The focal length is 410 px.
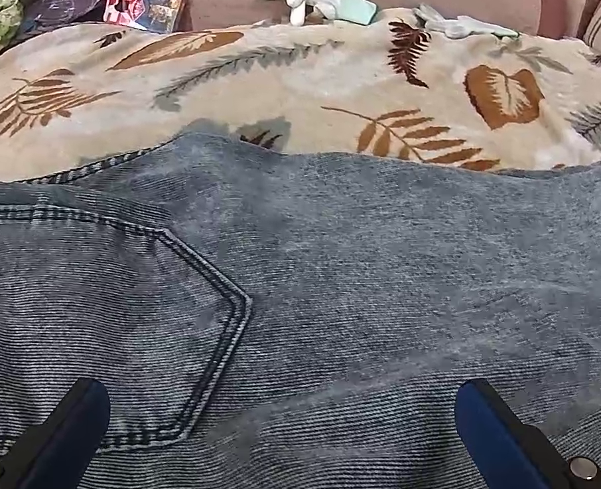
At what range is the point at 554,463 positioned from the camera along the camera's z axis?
2.49 inches

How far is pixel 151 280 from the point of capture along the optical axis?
16.2 centimetres

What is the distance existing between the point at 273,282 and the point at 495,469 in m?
0.113

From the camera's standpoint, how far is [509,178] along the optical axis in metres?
0.224

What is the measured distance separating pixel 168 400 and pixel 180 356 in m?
0.018

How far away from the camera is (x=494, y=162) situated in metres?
0.276

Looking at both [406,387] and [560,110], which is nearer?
[406,387]

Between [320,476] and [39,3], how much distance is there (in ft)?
2.248

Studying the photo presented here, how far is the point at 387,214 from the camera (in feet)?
0.662

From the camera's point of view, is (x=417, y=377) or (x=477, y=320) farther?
(x=477, y=320)

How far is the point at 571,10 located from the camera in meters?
0.604

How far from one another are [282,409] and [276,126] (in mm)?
214

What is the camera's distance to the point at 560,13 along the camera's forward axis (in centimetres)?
59.8

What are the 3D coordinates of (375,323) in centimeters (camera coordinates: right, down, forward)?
(3.0, 3.1, 15.7)

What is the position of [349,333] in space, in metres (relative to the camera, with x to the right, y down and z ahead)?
(0.019, 0.034, 0.154)

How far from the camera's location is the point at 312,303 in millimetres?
162

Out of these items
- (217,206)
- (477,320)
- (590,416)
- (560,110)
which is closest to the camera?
(590,416)
